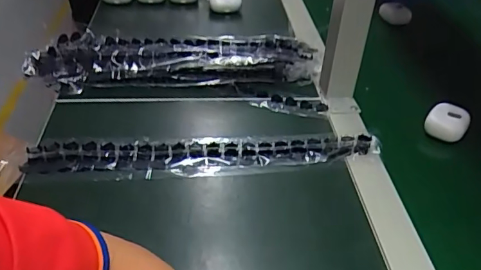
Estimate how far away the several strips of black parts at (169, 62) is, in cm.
64.4
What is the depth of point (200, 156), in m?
0.507
